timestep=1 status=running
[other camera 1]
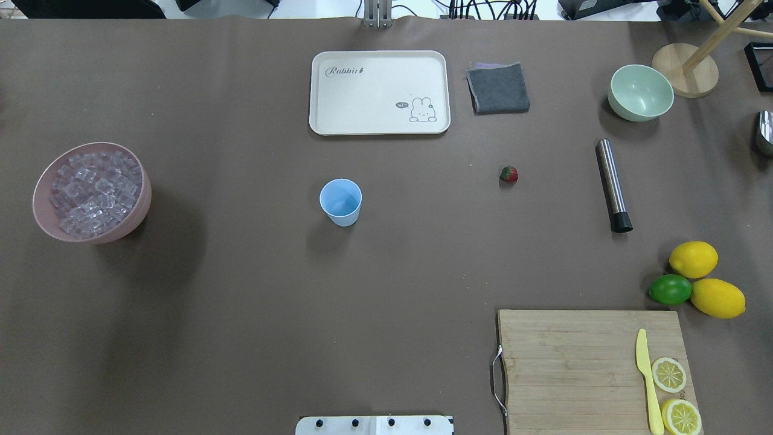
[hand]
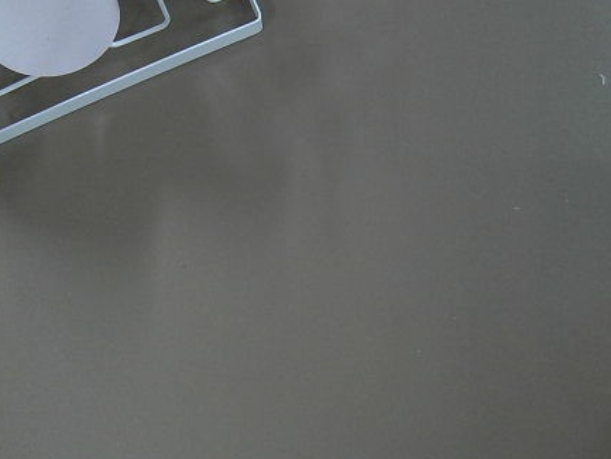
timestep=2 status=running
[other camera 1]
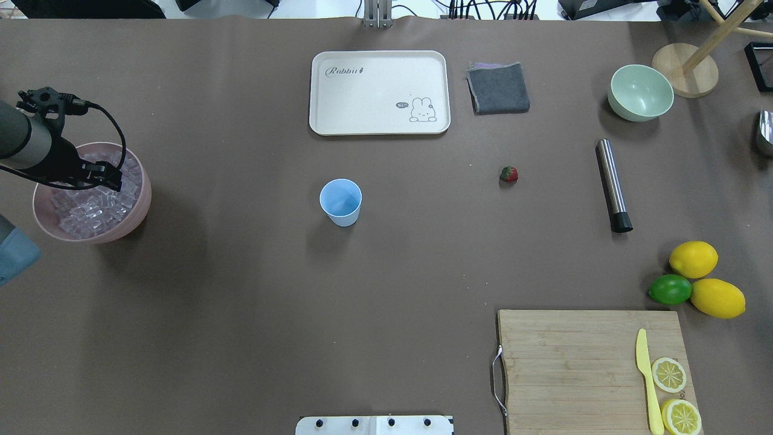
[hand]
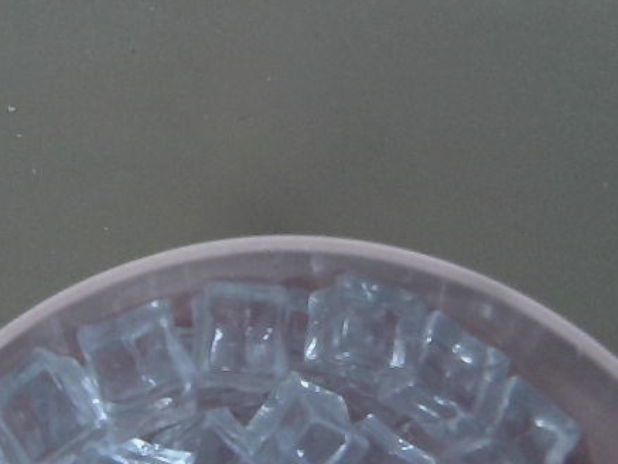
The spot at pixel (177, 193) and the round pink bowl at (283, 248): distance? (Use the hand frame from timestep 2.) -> 10.2 cm
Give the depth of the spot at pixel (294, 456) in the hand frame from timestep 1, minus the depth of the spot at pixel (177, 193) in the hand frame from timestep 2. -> 15.6 cm
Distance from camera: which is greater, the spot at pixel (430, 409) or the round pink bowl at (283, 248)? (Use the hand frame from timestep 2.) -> the spot at pixel (430, 409)
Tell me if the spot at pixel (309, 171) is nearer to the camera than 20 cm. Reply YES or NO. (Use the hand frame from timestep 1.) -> NO
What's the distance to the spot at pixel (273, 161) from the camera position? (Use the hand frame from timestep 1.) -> 42.6 cm
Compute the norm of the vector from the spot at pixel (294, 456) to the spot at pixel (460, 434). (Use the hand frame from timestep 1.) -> 10.1 cm
